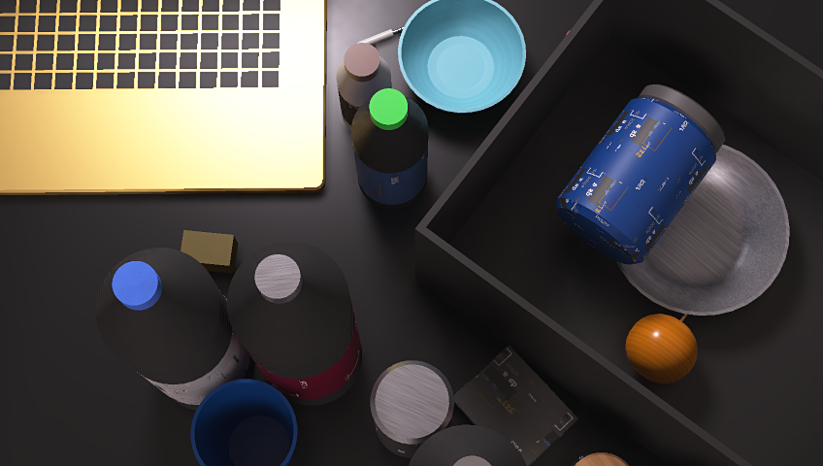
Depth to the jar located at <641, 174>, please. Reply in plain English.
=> 109.9 centimetres, roughly.
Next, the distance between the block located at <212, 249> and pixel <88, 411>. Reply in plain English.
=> About 17.6 centimetres.
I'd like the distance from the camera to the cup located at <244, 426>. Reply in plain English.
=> About 117.1 centimetres from the camera.
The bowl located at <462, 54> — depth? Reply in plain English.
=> I'd estimate 125.8 centimetres.
